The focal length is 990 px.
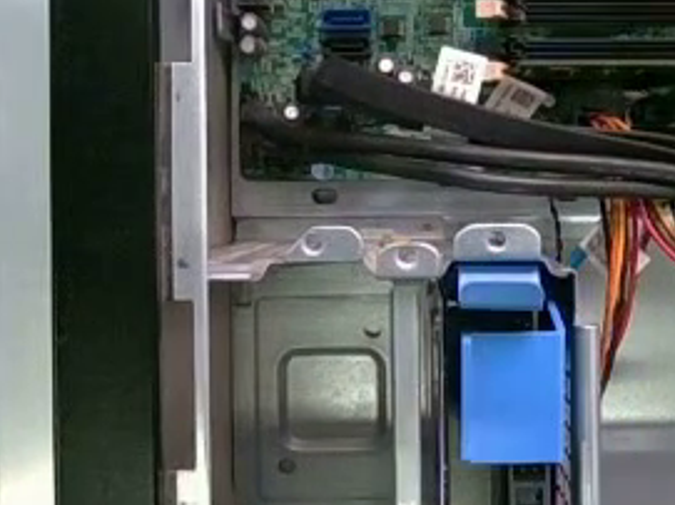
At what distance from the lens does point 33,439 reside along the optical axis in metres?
0.367

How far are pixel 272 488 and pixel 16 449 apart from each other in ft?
0.306

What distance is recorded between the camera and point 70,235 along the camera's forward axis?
183 millimetres

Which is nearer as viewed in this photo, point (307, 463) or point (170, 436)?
point (170, 436)

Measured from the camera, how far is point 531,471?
20.1 cm

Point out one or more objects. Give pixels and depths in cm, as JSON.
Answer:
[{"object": "disk", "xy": [509, 381], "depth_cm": 19.4}]

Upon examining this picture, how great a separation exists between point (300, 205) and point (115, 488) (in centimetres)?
17.1

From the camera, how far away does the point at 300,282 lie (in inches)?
13.80

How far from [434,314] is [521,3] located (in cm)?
15.1

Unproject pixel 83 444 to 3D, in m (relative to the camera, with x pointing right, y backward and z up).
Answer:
(-0.045, -0.184, -0.034)

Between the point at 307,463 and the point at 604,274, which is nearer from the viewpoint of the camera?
the point at 604,274

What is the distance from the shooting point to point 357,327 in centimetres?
35.0

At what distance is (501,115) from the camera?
0.258 m

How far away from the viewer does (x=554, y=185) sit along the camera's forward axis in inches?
10.17

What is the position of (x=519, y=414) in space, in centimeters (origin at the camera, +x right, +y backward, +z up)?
(3.6, -19.4, -3.2)

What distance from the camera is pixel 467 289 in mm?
190

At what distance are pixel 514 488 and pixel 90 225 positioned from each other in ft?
0.319

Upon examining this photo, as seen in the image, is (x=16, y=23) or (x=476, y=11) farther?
(x=16, y=23)
